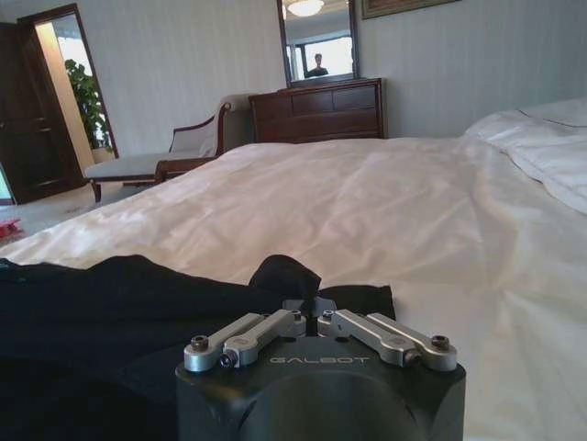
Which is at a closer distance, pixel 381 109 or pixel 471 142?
pixel 471 142

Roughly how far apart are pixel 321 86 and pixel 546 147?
245.7cm

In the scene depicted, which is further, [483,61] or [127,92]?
[127,92]

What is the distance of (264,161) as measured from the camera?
4.034 ft

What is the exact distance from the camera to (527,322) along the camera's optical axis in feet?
1.048

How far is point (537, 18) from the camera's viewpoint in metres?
2.763

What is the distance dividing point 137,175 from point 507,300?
3558 mm

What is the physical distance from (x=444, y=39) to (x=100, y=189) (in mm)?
3689

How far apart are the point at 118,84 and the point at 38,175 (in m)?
1.522

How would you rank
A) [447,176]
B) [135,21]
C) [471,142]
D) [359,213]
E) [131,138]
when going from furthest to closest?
[131,138]
[135,21]
[471,142]
[447,176]
[359,213]

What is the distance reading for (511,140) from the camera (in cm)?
93.9

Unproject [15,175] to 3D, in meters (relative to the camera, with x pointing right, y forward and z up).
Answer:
(-3.189, 4.128, 0.562)

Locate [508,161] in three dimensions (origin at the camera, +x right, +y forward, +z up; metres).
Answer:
(0.531, 0.863, 0.151)

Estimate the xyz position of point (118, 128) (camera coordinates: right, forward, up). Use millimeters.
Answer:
(-2066, 4314, 1152)

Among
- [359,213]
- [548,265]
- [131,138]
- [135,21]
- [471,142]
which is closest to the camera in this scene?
[548,265]

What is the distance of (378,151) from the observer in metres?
1.231

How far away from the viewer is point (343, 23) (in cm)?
316.6

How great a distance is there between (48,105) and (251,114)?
298.3 centimetres

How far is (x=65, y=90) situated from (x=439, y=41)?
177.46 inches

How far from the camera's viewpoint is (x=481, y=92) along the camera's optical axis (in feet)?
9.989

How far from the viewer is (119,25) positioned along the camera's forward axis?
384.0 cm

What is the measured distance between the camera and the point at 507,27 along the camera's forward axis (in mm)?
2836
